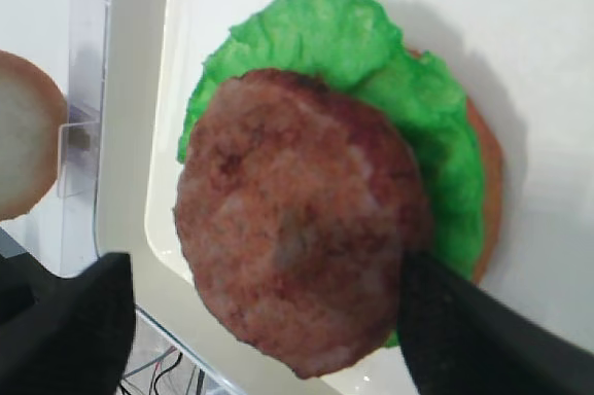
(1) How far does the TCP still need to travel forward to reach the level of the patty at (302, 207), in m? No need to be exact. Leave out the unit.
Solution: 0.02
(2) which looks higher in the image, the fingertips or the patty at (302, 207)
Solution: the patty at (302, 207)
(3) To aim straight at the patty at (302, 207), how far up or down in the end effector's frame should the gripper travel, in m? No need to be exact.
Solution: up: 0.01
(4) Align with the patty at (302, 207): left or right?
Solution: right
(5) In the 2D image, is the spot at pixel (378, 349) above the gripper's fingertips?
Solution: no
